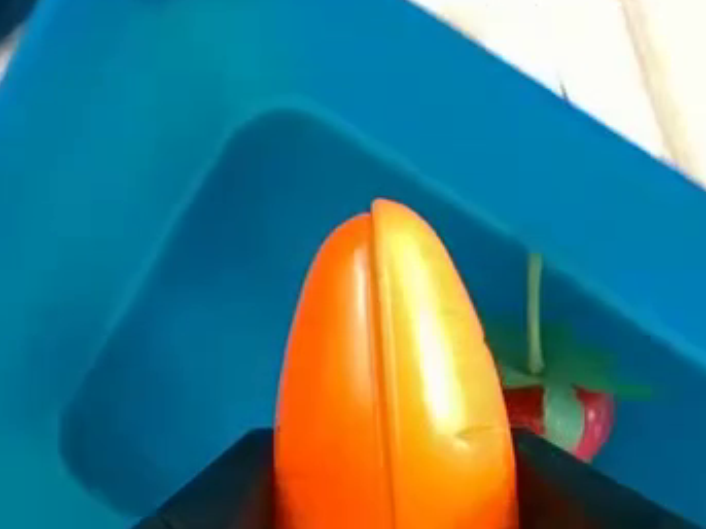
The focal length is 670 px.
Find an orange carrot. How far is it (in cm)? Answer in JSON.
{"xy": [396, 457], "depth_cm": 8.0}
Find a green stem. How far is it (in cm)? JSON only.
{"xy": [560, 410], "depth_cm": 13.6}
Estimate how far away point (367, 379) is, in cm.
8.2
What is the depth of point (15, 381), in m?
0.14
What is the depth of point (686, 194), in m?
0.09
